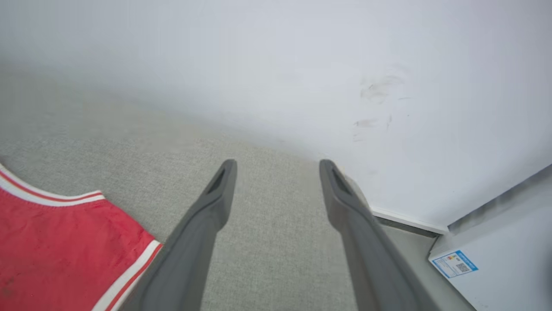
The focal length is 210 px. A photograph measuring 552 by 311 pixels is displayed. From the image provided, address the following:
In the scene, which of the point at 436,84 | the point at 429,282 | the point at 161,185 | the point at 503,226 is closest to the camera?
the point at 161,185

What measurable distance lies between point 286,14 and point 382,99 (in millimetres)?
272

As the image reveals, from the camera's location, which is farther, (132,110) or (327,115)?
(327,115)

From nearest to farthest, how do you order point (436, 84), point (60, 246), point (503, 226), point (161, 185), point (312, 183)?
1. point (60, 246)
2. point (161, 185)
3. point (312, 183)
4. point (436, 84)
5. point (503, 226)

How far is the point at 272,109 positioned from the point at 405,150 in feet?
1.210

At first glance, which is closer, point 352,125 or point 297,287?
point 297,287

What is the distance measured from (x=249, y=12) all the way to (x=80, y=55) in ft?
1.419

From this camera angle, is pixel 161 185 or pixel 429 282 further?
pixel 429 282

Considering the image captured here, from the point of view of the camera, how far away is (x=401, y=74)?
425 mm

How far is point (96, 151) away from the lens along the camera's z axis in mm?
270

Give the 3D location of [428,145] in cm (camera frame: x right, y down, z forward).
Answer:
(39.4, -2.0, 52.8)

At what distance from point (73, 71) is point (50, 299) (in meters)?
0.589

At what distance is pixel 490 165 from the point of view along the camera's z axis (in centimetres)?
54.5

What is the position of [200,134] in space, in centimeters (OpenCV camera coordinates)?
(-12.8, -3.3, 35.9)

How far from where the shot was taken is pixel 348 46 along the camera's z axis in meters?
0.405

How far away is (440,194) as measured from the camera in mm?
641

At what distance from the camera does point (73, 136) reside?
0.275 metres

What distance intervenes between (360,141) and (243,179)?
36.8 cm

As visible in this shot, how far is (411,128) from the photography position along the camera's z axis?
50.5 centimetres

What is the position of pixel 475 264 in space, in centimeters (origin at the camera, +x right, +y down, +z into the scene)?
(59.6, 33.1, 58.7)

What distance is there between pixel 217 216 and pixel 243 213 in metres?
0.199

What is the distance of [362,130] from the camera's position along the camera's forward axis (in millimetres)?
523

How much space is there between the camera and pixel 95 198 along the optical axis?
0.221 m
